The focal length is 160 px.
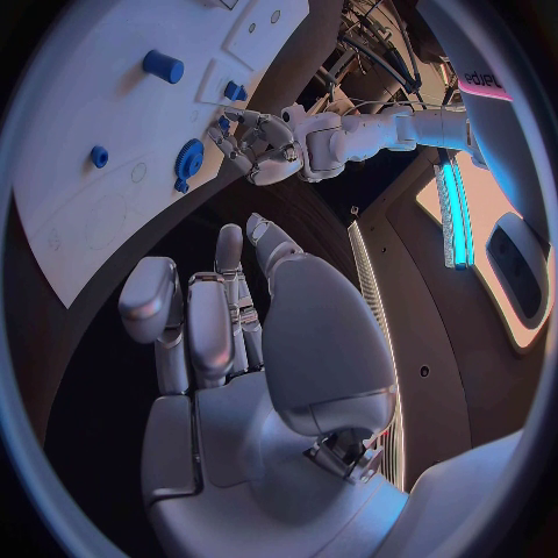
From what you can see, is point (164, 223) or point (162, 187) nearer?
point (162, 187)

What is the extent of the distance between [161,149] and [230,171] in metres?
0.381

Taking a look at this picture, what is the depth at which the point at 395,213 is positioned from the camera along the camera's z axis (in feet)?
6.660

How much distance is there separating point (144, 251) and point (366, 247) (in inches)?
111.47

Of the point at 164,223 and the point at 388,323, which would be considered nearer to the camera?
the point at 164,223

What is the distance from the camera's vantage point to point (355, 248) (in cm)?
263.3

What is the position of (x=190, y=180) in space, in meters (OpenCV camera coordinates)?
(-0.174, -0.161, 0.270)

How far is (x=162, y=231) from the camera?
28.5 cm

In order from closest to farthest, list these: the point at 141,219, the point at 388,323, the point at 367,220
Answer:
the point at 141,219 → the point at 388,323 → the point at 367,220

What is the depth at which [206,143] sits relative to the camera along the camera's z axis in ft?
0.773

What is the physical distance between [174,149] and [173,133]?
0.026 m

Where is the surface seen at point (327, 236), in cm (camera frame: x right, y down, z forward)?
(70.9, -45.3, 200.9)

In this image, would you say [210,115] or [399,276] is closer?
[210,115]

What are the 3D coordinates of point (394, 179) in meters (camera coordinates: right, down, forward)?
(2.369, -1.566, 2.310)

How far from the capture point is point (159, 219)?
0.252m

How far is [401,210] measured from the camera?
192.3cm

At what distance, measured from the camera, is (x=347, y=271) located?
1995 mm

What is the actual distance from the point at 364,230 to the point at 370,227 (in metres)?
0.134

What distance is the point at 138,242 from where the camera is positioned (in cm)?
21.5

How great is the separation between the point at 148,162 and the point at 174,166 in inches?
2.50

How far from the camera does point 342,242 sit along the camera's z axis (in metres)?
2.406

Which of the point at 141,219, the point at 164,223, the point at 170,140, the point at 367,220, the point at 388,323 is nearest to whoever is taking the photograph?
the point at 170,140

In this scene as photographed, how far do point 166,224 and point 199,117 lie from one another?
0.657 ft
